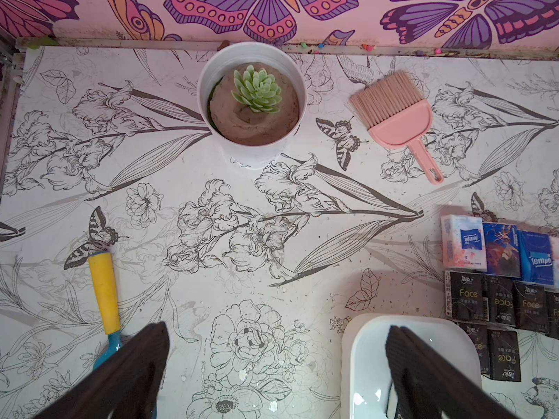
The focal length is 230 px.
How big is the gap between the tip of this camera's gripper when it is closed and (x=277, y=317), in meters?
0.268

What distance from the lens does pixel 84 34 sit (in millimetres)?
413

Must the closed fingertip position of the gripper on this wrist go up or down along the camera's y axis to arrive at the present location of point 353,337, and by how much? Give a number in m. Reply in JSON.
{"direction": "down", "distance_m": 0.104}

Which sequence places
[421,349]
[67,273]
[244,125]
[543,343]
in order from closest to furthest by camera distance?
[421,349] → [244,125] → [67,273] → [543,343]

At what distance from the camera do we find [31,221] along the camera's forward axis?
34.4 cm

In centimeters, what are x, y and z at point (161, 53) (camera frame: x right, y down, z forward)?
(-20.2, -25.0, 40.1)

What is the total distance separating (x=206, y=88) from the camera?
0.288 m

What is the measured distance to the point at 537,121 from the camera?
0.427 meters

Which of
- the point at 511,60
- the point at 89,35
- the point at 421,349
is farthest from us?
the point at 511,60

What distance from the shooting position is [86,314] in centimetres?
32.9

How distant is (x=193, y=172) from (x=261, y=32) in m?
0.269

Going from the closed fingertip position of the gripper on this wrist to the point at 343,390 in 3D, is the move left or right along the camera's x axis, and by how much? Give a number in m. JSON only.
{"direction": "right", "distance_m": 0.083}

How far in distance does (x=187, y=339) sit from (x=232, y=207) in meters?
0.185

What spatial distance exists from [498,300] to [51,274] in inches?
25.34

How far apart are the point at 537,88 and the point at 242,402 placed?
719 mm

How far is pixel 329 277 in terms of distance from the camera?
359mm

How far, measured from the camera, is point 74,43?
41.2 centimetres

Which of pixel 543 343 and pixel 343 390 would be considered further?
pixel 543 343

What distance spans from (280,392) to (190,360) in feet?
0.432

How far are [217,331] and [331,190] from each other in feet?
0.855

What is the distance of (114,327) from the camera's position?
31.7 centimetres

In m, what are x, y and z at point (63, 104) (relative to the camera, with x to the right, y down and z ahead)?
(-0.345, -0.158, 0.375)

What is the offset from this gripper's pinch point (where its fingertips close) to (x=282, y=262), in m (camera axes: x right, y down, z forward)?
(0.004, 0.026, 0.262)

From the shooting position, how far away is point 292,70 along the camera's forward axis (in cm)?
29.1

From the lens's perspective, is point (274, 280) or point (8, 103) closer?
point (274, 280)

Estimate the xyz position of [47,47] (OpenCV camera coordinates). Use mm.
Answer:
(-386, -253, 390)

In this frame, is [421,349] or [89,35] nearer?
[421,349]
